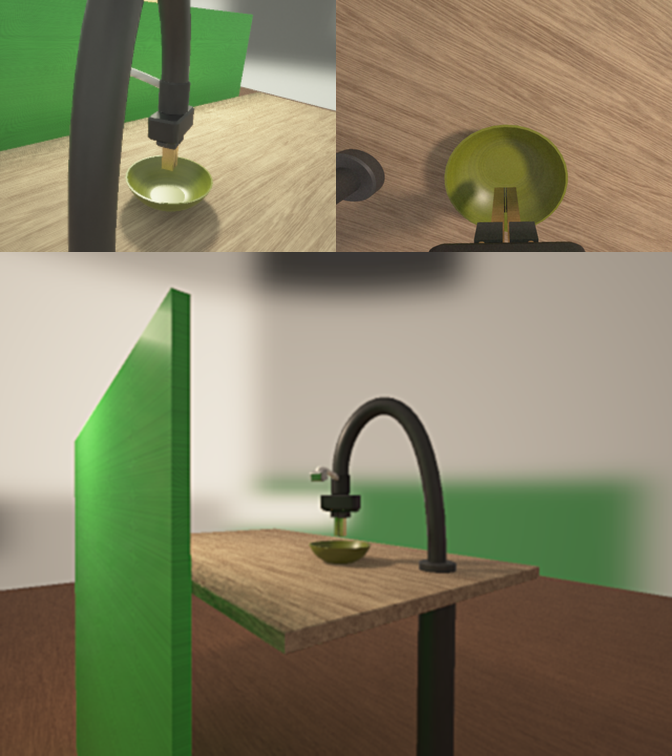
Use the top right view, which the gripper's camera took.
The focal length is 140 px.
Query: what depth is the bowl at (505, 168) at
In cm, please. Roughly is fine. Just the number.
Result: 23
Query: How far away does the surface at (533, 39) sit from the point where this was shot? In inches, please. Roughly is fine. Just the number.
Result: 7
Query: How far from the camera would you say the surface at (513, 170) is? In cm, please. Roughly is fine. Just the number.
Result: 24
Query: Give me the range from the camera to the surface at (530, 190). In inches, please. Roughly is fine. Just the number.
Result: 9
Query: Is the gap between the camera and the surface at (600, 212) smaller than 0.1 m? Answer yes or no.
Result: no
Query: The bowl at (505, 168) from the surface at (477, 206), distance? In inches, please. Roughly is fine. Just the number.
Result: 3
